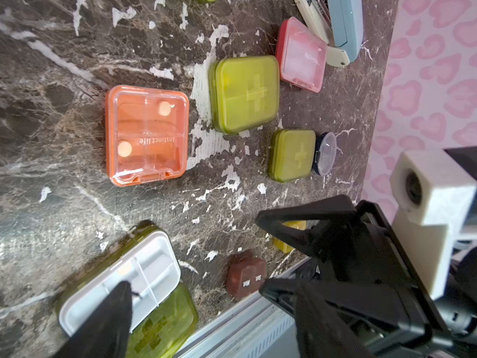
In the wrist camera image, what side-to-side and up-down translation aligns the tool tip with the yellow-green lid seen at (243, 79), in cm?
Answer: 3.1 to the right; 4.2 up
How far ahead of the fingertips, along the approach axis, is the yellow-green lid seen at (243, 79), in cm? Number only.
Answer: 18.9
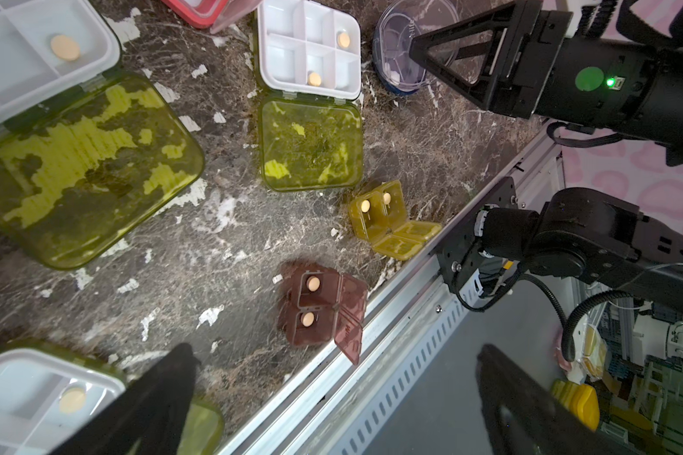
In the wrist camera image, what side-to-side and up-down translation aligns the tool tip with the white tray seen at (299, 27), in cm?
Answer: 2.6 to the left; 9.4 up
How far ahead of the fingertips, along the approach axis, is the white tray seen at (299, 27), in cm? Number only.
Answer: 18.9
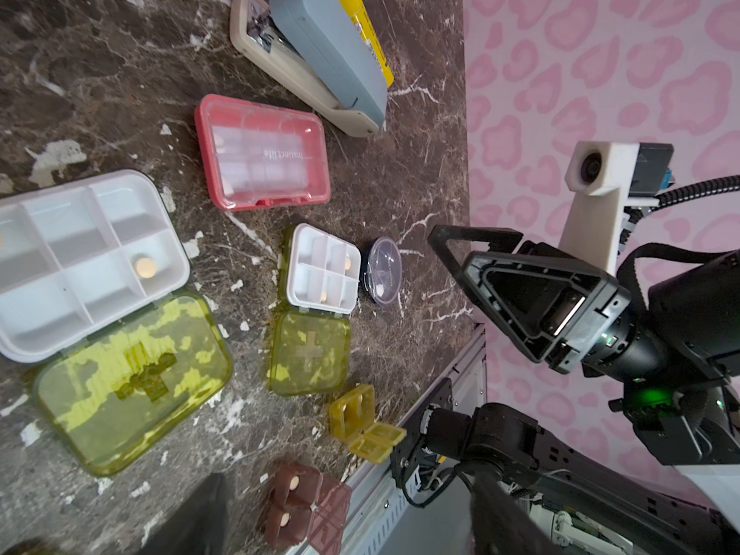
In the wrist camera image, what side-to-side and up-down translation aligns the tool tip with the white tray seen at (56, 285), in cm?
Answer: 13.7 to the left; 2.2 up
How far ahead of the fingertips, along the approach axis, is the white tray seen at (56, 285), in cm? Number only.
Answer: 8.2
